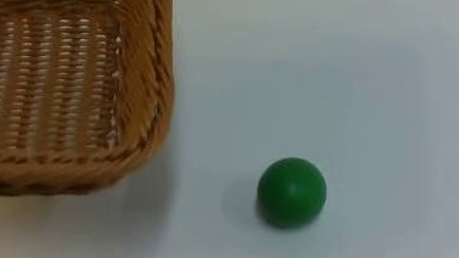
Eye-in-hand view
Q: Please work out how wide the green ball at 291,186 is. Report lengths in cm.
A: 4.2 cm
Q: If I'm looking through this camera, how far away is the green ball at 291,186? Report lengths in cm.
A: 45.0 cm
